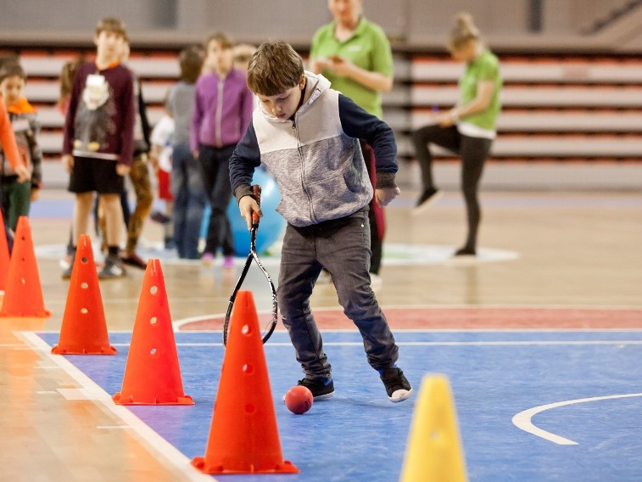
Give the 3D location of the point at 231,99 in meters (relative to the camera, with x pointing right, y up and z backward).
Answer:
(-0.79, 1.24, -19.63)

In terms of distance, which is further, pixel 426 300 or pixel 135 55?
pixel 135 55

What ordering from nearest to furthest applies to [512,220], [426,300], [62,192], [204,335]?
[204,335], [426,300], [512,220], [62,192]

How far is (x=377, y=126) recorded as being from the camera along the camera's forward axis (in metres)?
9.59

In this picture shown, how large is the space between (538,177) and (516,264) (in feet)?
84.2

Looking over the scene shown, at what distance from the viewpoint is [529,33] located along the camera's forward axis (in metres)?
45.5

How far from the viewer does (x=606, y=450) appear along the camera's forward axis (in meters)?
8.14

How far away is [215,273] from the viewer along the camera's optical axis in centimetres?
1889

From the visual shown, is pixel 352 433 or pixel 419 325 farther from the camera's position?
pixel 419 325

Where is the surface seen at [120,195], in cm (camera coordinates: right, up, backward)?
(-181, 41, -2018)

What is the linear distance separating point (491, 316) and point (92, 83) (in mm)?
4159

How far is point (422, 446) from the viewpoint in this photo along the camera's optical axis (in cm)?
600

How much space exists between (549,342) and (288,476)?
19.1ft

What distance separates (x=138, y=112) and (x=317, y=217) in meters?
9.50

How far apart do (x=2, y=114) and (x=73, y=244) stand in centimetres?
273

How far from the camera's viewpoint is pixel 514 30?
4550 centimetres

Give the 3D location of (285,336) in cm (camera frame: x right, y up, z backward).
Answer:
(-21, -57, -1323)

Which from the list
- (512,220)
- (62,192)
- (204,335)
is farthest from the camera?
(62,192)

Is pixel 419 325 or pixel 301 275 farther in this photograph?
pixel 419 325

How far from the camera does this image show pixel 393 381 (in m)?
9.62

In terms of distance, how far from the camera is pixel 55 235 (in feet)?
82.6

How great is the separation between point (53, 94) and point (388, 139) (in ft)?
111

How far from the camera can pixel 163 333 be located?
9.71 metres
